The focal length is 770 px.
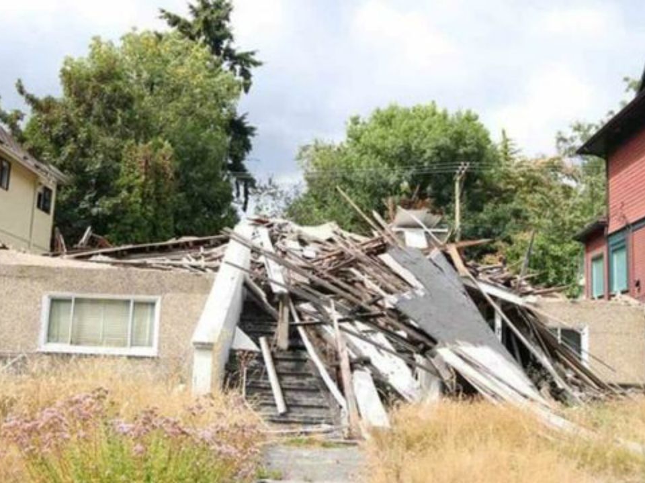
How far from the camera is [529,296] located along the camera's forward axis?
13.8 metres

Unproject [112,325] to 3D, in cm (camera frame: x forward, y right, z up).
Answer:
(1154, -316, -127)

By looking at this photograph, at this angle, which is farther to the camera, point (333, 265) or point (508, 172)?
point (508, 172)

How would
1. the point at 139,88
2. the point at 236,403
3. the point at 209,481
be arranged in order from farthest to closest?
the point at 139,88 > the point at 236,403 > the point at 209,481

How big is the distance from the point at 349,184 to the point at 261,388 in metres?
29.1

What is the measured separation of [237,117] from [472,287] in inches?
1146

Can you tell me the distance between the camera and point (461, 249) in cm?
1462

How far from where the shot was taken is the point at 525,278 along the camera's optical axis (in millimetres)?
15363

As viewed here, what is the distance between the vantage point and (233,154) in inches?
1563

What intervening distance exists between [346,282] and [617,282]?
38.9 ft

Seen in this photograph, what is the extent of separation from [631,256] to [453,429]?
15.1m

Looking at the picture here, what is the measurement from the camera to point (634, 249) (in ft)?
65.0

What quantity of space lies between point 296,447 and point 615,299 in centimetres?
1034

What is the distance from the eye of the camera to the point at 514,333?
12124 millimetres

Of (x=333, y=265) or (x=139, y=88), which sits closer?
(x=333, y=265)

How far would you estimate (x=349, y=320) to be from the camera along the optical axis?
11.0m

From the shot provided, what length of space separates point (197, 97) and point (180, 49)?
3.13 metres

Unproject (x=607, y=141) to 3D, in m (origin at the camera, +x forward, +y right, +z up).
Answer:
(21.50, 7.79, 2.73)

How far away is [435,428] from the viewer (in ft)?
21.6

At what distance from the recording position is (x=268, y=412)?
8.73m

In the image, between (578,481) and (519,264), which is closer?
(578,481)

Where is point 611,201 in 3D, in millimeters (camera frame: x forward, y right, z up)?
(21674, 7964, 1105)

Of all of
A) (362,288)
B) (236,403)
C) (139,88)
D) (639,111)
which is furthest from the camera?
(139,88)
